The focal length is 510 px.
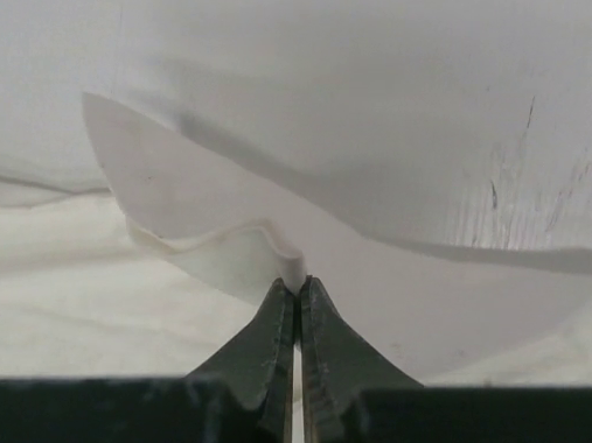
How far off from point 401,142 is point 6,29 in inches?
9.80

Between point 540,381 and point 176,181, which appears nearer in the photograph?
point 540,381

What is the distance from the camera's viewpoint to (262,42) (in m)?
0.272

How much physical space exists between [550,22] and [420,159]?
88mm

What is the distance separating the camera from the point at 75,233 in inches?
12.19

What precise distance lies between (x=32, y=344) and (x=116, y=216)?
107 millimetres

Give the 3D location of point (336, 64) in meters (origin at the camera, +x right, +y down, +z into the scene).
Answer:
(0.021, -0.083, 0.265)

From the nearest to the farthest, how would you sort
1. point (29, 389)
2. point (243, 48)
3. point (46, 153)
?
point (29, 389), point (243, 48), point (46, 153)

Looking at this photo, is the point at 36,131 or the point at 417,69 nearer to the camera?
the point at 417,69

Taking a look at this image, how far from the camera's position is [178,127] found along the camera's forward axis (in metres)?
0.288

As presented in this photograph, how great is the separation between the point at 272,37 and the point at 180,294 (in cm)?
15.5

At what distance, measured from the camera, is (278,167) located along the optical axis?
27.6cm

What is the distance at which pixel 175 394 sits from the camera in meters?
0.033

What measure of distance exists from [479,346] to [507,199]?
0.078 m

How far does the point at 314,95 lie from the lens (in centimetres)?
26.9

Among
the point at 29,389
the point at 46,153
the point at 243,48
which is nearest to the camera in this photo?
the point at 29,389

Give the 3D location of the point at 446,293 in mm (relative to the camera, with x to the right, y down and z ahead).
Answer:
(78, 37, 262)

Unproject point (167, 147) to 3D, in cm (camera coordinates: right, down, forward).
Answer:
(-7.4, -4.3, 28.9)

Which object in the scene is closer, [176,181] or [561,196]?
[561,196]

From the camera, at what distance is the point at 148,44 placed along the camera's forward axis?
0.287 meters

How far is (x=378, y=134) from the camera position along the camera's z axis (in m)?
0.263

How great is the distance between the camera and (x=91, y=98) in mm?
299

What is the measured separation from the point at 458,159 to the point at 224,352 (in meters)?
0.198
